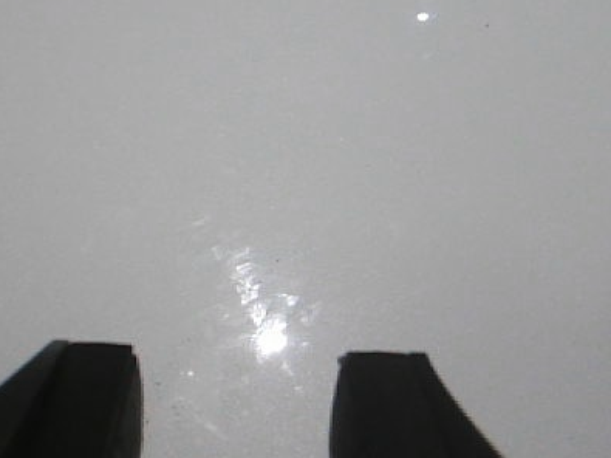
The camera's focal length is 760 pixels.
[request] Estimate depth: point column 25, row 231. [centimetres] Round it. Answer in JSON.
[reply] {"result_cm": 46}
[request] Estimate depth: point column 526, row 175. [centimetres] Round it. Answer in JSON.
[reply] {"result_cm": 48}
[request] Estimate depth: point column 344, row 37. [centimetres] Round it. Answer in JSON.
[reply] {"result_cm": 57}
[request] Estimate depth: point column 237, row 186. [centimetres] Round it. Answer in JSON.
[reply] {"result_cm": 48}
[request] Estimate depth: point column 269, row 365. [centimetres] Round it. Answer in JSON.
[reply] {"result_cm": 40}
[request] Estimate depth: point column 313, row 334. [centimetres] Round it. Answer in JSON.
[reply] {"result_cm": 41}
